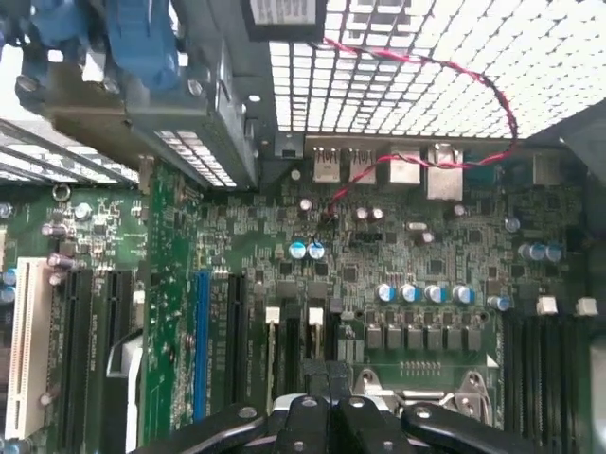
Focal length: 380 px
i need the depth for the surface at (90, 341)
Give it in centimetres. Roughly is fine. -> 19cm.
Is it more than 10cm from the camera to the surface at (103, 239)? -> Yes.
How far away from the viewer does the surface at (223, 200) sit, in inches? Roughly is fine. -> 8in.
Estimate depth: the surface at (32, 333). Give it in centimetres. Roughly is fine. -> 18cm.
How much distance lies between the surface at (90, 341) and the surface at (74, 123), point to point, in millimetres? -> 137mm.
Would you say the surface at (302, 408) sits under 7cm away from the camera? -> No.
